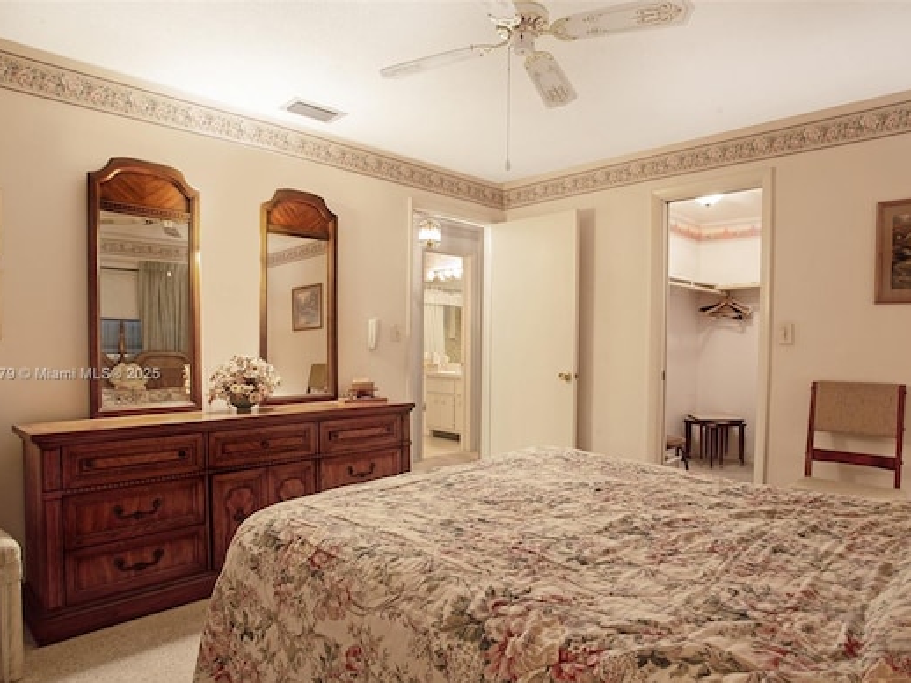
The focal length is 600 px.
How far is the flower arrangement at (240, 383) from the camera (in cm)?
308.8
